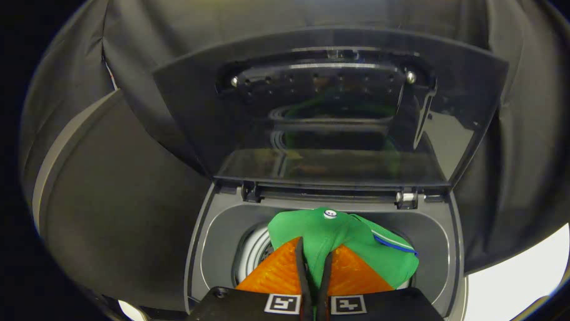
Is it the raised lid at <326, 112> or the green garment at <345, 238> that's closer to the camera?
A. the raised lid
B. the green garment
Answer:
B. the green garment
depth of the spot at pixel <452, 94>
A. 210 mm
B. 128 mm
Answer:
B. 128 mm
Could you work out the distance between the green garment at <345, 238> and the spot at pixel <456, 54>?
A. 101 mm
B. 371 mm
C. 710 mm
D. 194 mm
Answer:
D. 194 mm
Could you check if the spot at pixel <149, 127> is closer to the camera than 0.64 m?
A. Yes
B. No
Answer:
B. No
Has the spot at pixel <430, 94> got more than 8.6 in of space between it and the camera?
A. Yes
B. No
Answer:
B. No
